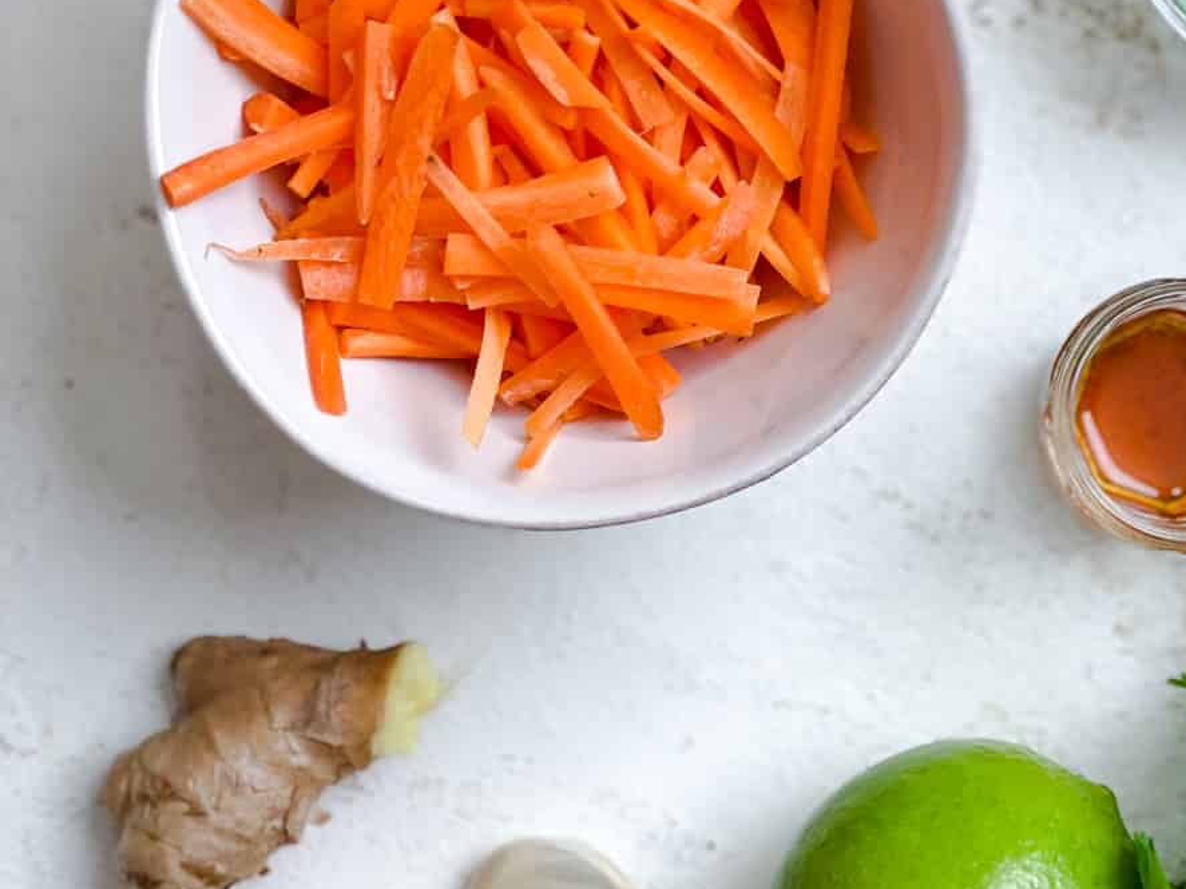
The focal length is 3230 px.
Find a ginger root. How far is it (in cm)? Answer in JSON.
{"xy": [253, 759], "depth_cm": 53.1}
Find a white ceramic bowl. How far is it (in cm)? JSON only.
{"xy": [717, 385], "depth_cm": 50.8}
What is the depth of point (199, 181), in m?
0.48
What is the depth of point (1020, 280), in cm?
54.8
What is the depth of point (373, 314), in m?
0.49
